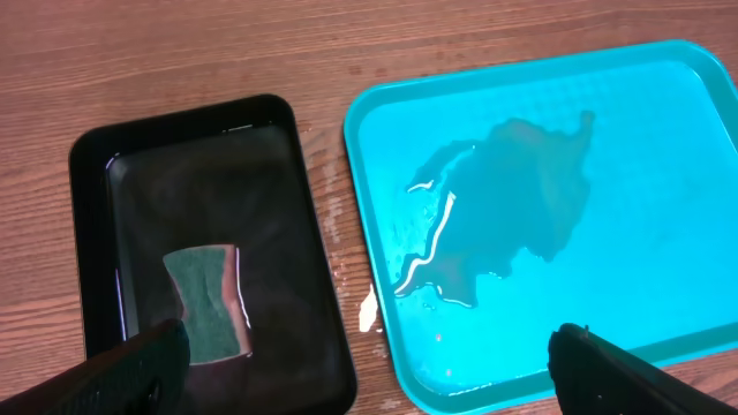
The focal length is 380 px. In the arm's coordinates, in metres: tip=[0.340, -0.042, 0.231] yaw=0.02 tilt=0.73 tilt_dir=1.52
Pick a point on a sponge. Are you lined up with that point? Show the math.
Sponge: at (204, 302)
Going straight down, the gripper lands at: (351, 321)
Offset right in the image ~ -0.117 m
Offset up in the image ~ 0.014 m
Image right, in the arm's axes = (cos(yaw), sin(yaw)) = (cos(0.02), sin(0.02)) = (1.000, 0.020)
Image up, in the arm's axes = (-sin(yaw), cos(yaw)) = (-0.020, 1.000)
Move = offset right * image right + offset up * image up = -0.117 * (1.000, 0.020) + 0.014 * (-0.020, 1.000) = (-0.117, 0.012) m
Target = tip + move = (0.340, -0.042) + (-0.117, 0.012) = (0.223, -0.030) m
Length of the move = sqrt((-0.117)**2 + 0.012**2) = 0.118 m
Lined up (within 0.02 m)? 0.118 >= 0.02, so no
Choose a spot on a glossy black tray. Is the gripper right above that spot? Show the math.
Glossy black tray: at (92, 288)
Going straight down, the gripper lands at: (351, 321)
Offset right in the image ~ -0.204 m
Offset up in the image ~ 0.024 m
Image right, in the arm's axes = (cos(yaw), sin(yaw)) = (cos(0.02), sin(0.02)) = (1.000, 0.020)
Image up, in the arm's axes = (-sin(yaw), cos(yaw)) = (-0.020, 1.000)
Move = offset right * image right + offset up * image up = -0.204 * (1.000, 0.020) + 0.024 * (-0.020, 1.000) = (-0.204, 0.020) m
Target = tip + move = (0.340, -0.042) + (-0.204, 0.020) = (0.136, -0.022) m
Length of the move = sqrt((-0.204)**2 + 0.020**2) = 0.205 m
Lined up (within 0.02 m)? 0.205 >= 0.02, so no
